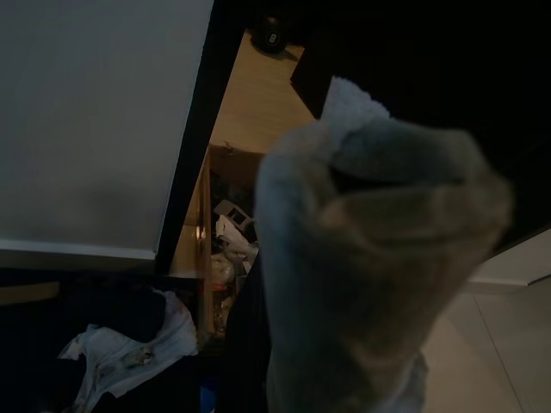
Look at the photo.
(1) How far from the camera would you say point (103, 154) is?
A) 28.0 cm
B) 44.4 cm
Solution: B) 44.4 cm
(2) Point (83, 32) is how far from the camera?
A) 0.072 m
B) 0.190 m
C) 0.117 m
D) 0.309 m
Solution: D) 0.309 m
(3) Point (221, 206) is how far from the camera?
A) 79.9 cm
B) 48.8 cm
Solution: A) 79.9 cm
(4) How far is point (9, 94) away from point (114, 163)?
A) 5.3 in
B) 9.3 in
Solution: A) 5.3 in
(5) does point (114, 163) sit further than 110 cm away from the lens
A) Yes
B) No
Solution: B) No
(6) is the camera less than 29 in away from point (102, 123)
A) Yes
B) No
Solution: A) Yes
